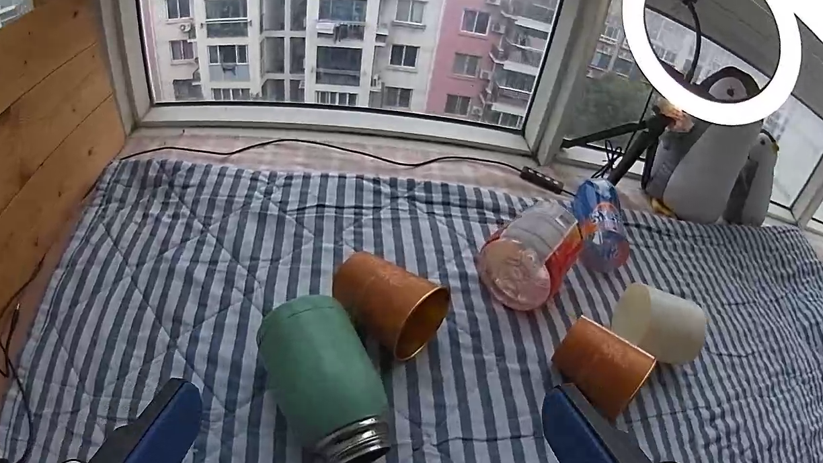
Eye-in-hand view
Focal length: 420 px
Find the blue bottle. Give the pixel, then the depth in cm.
(600, 225), 42.8 cm
Find the white cup. Give the pixel, then the depth in cm.
(659, 323), 32.6 cm
Locate an orange cup and estimate the distance from the camera (cm).
(390, 303), 32.2 cm
